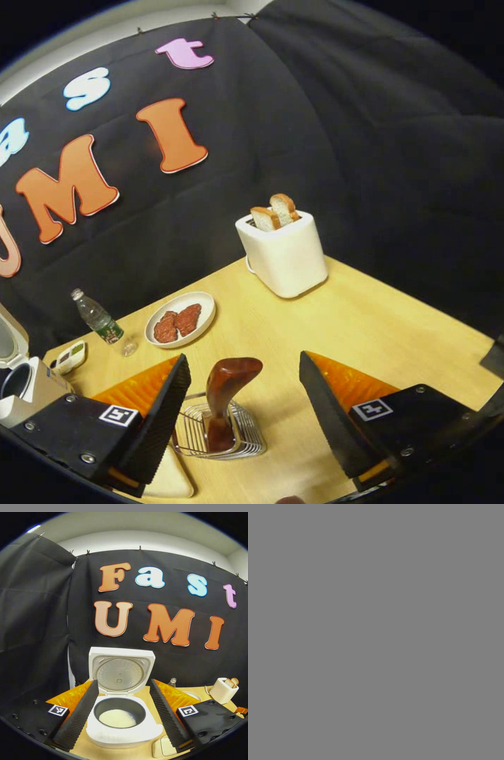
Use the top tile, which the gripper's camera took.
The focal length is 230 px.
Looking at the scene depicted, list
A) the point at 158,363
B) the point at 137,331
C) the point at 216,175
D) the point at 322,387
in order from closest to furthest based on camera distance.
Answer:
the point at 322,387
the point at 158,363
the point at 137,331
the point at 216,175

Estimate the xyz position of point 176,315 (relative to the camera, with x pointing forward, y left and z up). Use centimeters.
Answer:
(53.1, 19.1, -18.4)

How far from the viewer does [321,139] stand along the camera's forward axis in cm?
73.4

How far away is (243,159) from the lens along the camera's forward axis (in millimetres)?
696

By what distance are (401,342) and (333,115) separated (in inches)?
31.74

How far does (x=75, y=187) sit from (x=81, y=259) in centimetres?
28.5

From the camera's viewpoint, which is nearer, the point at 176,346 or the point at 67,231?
the point at 176,346

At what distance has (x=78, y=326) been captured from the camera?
687mm

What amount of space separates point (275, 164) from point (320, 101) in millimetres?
367

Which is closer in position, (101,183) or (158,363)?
(158,363)

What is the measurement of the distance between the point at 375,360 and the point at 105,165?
2.796 ft

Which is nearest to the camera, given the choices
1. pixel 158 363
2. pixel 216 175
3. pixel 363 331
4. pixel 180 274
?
pixel 363 331

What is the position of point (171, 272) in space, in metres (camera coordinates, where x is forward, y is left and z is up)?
(0.740, 0.277, -0.078)

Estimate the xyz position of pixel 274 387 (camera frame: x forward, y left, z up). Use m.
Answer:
(0.259, -0.035, -0.213)

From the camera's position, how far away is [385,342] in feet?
0.832

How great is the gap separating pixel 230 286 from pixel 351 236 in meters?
0.594

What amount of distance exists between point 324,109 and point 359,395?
924 millimetres

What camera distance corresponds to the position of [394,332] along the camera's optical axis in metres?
0.261

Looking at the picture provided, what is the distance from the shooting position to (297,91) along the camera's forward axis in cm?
64.2

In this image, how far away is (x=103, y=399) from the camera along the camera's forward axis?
6.7cm

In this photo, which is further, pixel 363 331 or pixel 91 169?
pixel 91 169

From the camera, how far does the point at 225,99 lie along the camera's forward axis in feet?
1.976

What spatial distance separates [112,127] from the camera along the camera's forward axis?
1.702ft
